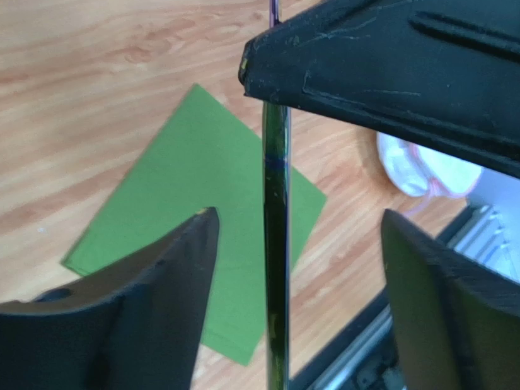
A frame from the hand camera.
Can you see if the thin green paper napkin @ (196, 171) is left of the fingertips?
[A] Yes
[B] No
A
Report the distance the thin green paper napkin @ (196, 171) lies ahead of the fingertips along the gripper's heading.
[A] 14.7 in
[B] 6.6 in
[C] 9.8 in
B
